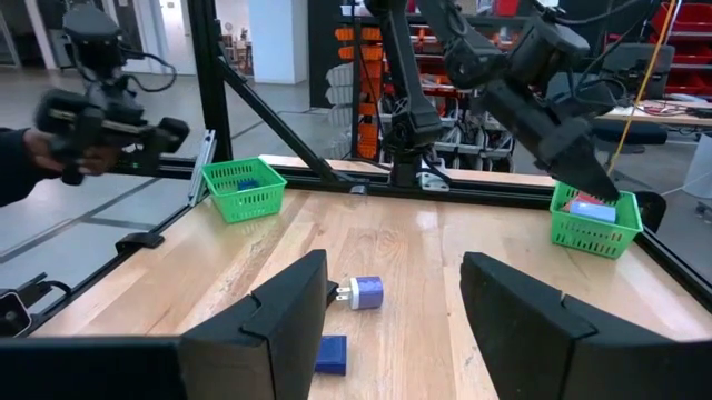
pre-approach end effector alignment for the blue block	left 1.4 inches / down 7.4 inches
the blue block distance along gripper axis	6.3 inches
